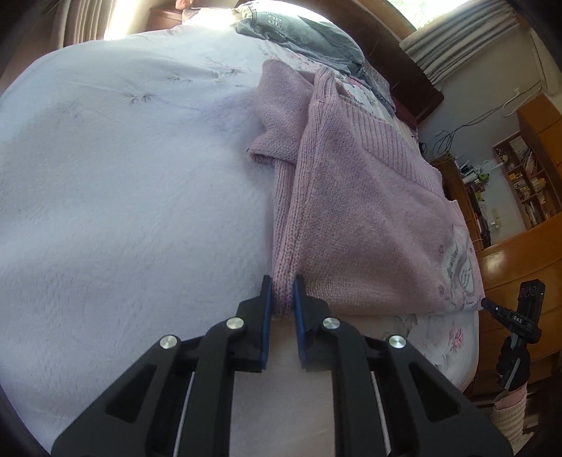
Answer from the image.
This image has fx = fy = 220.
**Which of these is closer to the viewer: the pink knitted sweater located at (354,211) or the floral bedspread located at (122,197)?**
the floral bedspread

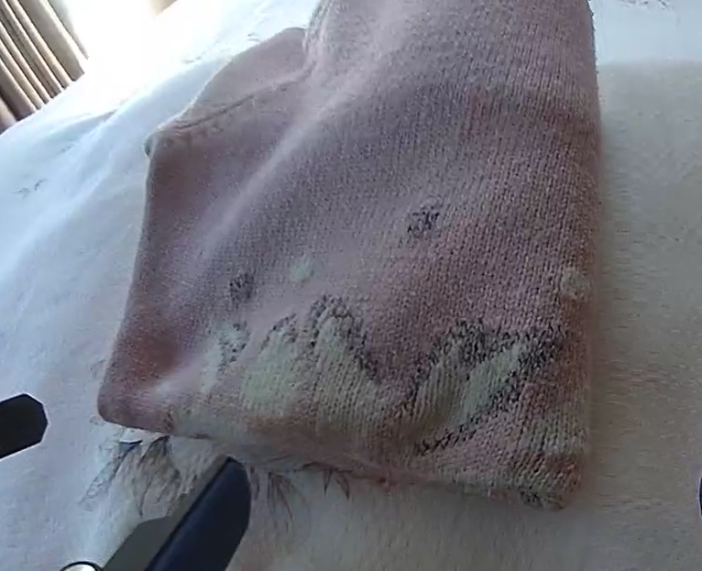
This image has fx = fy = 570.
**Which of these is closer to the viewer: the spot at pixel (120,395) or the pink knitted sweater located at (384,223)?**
the pink knitted sweater located at (384,223)

